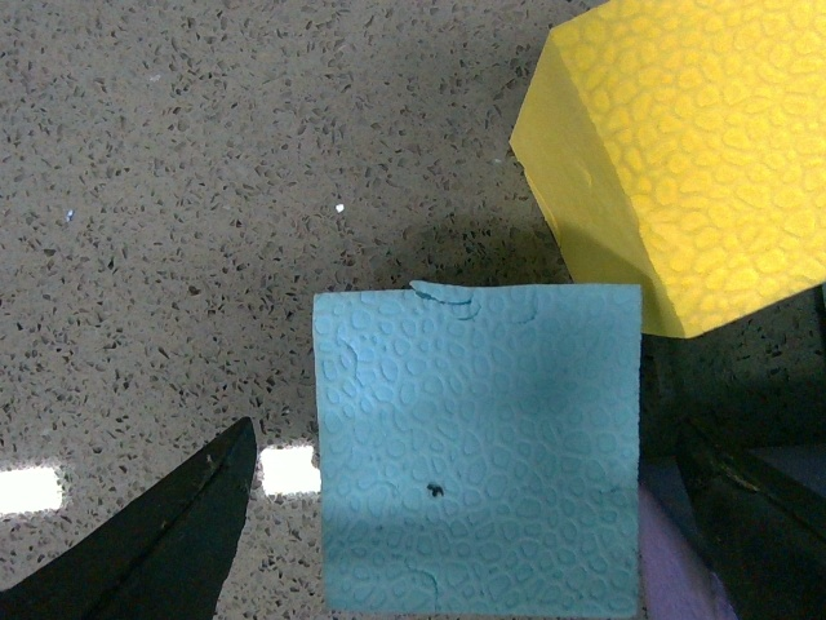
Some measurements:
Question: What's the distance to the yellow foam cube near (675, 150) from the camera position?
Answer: about 8.2 cm

